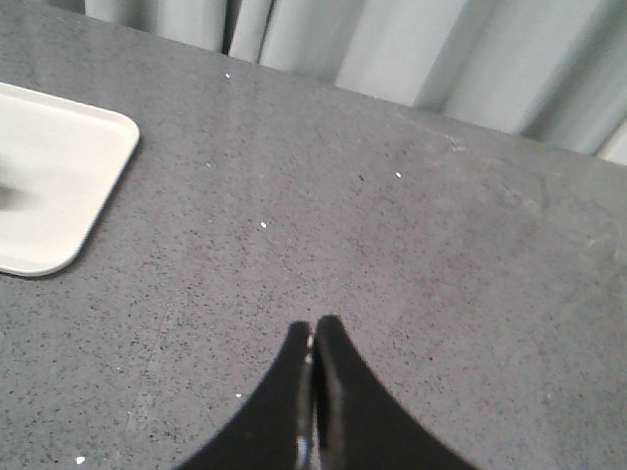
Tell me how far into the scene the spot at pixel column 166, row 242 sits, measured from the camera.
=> It's roughly 45 cm from the lens.
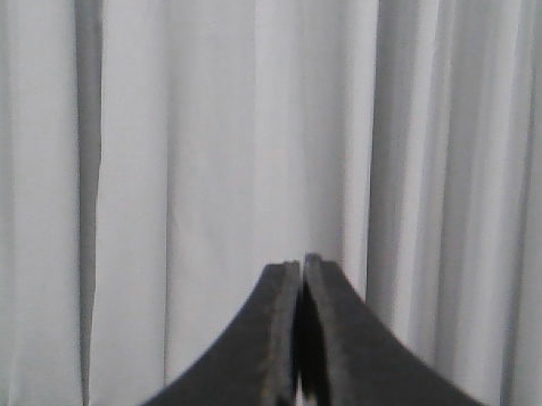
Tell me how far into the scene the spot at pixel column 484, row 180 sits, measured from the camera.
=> It's roughly 69 cm from the lens.
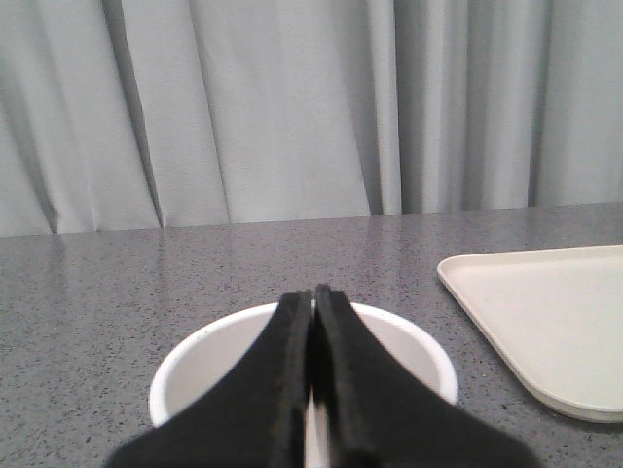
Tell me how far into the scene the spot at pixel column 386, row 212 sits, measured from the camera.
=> It's roughly 65 cm from the lens.
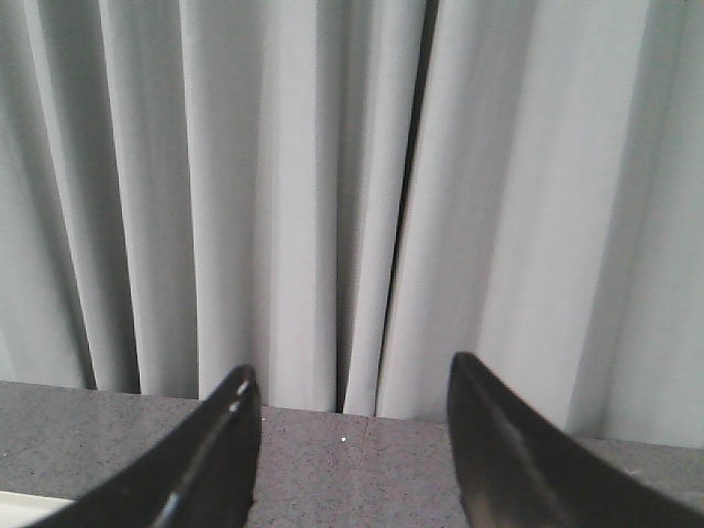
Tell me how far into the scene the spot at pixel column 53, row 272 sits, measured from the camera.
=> It's roughly 72 cm from the lens.
